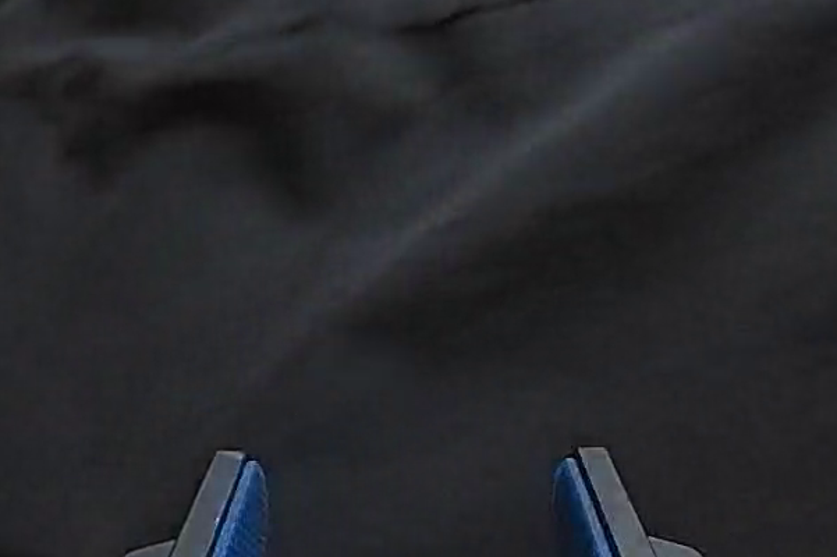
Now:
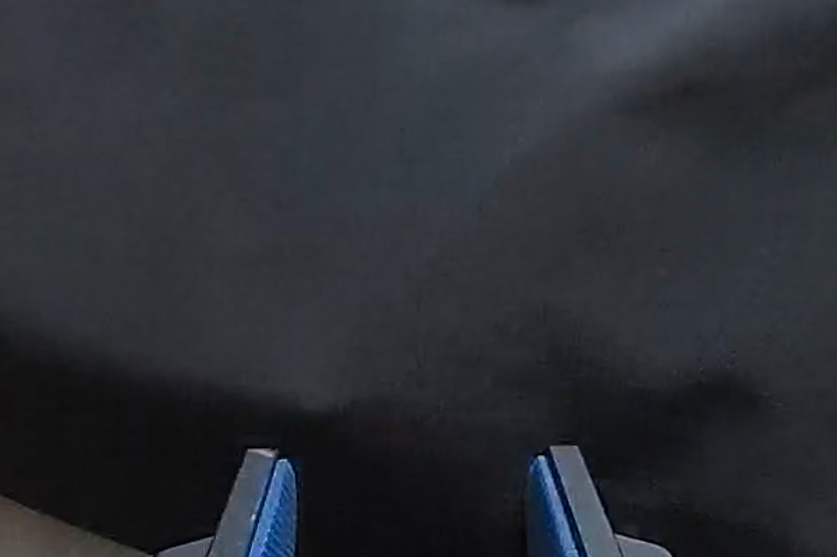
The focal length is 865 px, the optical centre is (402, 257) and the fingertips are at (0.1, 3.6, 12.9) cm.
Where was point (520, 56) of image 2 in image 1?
[292, 276]
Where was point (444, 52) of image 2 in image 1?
[242, 270]
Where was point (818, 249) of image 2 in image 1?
[501, 448]
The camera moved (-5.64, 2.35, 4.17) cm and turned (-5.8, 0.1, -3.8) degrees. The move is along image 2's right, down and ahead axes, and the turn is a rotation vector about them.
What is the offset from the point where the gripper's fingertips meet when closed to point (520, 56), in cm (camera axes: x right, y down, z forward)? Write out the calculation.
Match in image 1: (292, 276)
Lens distortion: small
Without the rotation = (292, 276) rotated by (5.8, -0.1, 3.8) degrees = (292, 181)
Shift in x = 292 - 520 = -228 px
Pixels from centre = 292 - 402 = -110 px
Depth = (focal length * move right - pixels from centre * move ahead) / shift = (865 * (-5.64) - (-110) * 4.17) / (-228) = (-4878.6 - (-458.7)) / (-228) = -4419.9 / (-228) = 19.4 cm
Right of the camera = (x - centre x) * depth / focal length = (520 - 402) * 19.4 / 865 = 2.6 cm
Down from the camera = (y - centre y) * depth / focal length = (56 - 257) * 19.4 / 865 = -4.5 cm
Offset = (right, down, depth) - fingertips = (2.6, -4.5, 19.4) - (0.1, 3.6, 12.9) = (2.5, -8.1, 6.5) cm
Would closing now pinch that exact spot? no
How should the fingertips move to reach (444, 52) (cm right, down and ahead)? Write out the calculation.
Match in image 1: (242, 270)
Lens distortion: small
Without the rotation = (242, 270) rotated by (5.8, -0.1, 3.8) degrees = (242, 172)
Shift in x = 242 - 444 = -202 px
Pixels from centre = 242 - 402 = -160 px
Depth = (focal length * move right - pixels from centre * move ahead) / shift = (865 * (-5.64) - (-160) * 4.17) / (-202) = (-4878.6 - (-667.2)) / (-202) = -4211.4 / (-202) = 20.8 cm
Right of the camera ~ 1.0 cm
Down from the camera ~ -5.1 cm
Offset = (right, down, depth) - fingertips = (1.0, -5.1, 20.8) - (0.1, 3.6, 12.9) = (0.9, -8.7, 7.9) cm
Would closing now pinch that exact spot? no
